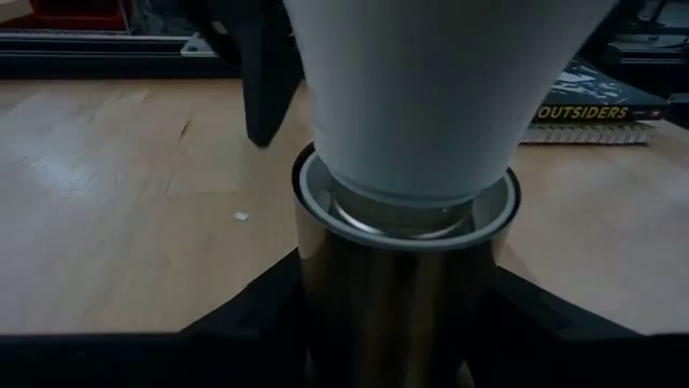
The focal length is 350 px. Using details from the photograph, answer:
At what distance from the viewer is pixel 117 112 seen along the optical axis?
25.5 centimetres

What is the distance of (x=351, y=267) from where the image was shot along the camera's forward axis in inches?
2.55

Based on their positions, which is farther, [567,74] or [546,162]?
[567,74]

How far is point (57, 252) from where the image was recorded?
14.3 cm

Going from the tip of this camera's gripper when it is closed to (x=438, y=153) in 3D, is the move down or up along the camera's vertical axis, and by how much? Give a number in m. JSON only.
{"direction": "up", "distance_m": 0.026}

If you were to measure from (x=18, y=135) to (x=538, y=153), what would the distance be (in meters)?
0.340

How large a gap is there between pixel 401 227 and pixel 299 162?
26 millimetres

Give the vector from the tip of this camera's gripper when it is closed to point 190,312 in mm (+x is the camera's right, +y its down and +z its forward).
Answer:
(-66, 22, 14)

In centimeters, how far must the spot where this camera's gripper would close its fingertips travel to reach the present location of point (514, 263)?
7.4

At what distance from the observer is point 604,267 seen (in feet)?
0.490

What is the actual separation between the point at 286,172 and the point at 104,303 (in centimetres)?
10.5

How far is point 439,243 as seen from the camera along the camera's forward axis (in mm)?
60

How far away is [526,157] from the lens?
22.7cm

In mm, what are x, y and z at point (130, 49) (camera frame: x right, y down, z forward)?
(-202, -138, 323)

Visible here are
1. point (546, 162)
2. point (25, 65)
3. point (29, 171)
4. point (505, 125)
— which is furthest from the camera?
point (25, 65)

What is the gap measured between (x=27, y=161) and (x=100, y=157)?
38 mm

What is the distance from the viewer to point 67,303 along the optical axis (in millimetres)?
124

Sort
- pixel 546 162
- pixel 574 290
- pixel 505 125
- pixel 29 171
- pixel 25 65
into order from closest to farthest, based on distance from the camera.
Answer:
pixel 505 125 < pixel 574 290 < pixel 29 171 < pixel 546 162 < pixel 25 65

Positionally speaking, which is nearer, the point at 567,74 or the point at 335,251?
the point at 335,251

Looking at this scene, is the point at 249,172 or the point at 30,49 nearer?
the point at 249,172

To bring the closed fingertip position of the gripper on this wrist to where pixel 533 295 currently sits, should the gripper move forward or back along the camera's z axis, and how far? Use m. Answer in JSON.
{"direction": "back", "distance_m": 0.038}

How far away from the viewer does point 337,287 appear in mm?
70

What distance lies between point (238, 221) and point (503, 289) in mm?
123

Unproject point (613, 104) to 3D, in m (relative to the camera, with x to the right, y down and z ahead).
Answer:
(0.193, -0.067, 0.250)

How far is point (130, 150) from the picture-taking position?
21.3 cm

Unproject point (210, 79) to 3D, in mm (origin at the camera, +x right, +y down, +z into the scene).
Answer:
(-126, -108, 321)

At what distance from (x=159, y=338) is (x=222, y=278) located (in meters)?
0.107
